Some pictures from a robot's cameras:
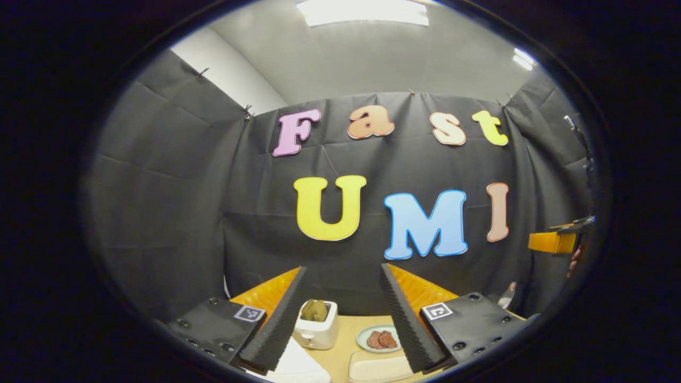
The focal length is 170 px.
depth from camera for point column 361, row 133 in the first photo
805 mm.
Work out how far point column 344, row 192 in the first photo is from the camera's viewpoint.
741 mm.
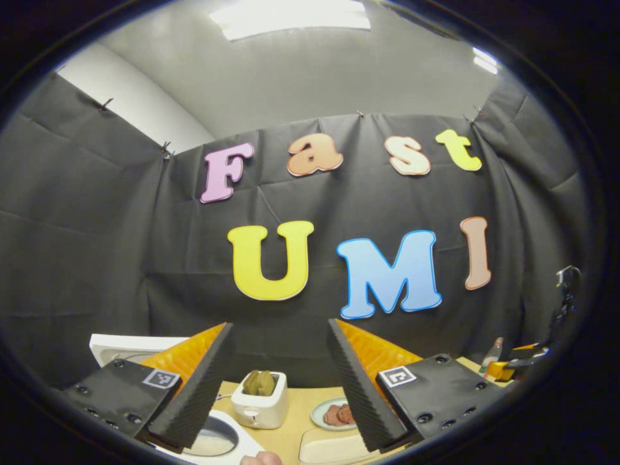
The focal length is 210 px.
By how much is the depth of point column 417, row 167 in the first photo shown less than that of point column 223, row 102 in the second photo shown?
913 mm.
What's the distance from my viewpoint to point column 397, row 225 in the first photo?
654 mm.
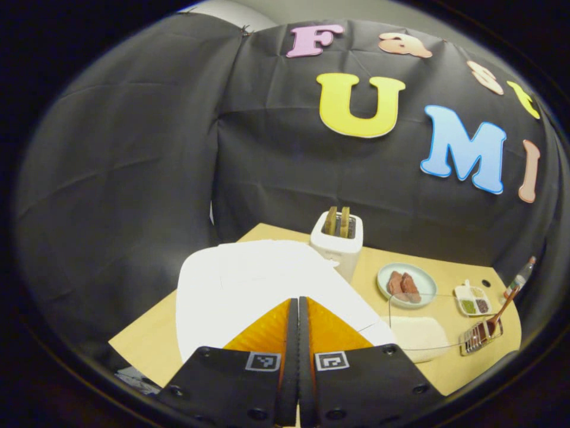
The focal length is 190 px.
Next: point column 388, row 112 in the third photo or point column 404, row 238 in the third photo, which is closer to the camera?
Point column 388, row 112 in the third photo.
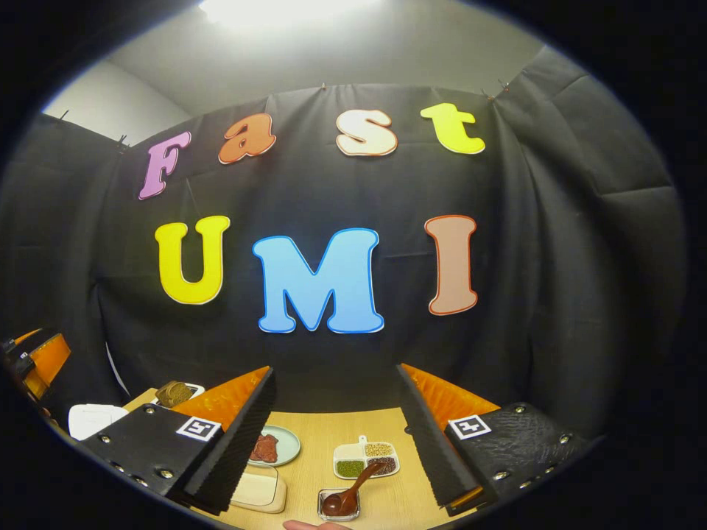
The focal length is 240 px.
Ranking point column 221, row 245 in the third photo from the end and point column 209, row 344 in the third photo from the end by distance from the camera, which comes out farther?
Point column 221, row 245 in the third photo from the end.
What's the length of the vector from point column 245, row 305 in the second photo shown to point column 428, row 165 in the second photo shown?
977 mm.
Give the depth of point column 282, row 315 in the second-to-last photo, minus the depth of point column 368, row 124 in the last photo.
-516 mm.
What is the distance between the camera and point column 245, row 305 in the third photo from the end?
695 mm.
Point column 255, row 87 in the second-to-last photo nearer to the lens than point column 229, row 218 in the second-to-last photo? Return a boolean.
True
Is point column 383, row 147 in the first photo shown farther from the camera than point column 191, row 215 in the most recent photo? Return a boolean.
True
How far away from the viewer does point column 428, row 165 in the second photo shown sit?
731 mm.
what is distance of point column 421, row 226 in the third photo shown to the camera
595 mm.
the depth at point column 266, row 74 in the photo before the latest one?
630 mm.
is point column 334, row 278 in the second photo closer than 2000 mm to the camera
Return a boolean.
True
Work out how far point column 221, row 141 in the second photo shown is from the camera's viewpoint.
974 mm.
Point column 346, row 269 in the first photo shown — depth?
667 mm.
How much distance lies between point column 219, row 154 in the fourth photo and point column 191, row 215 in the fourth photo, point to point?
255 mm.
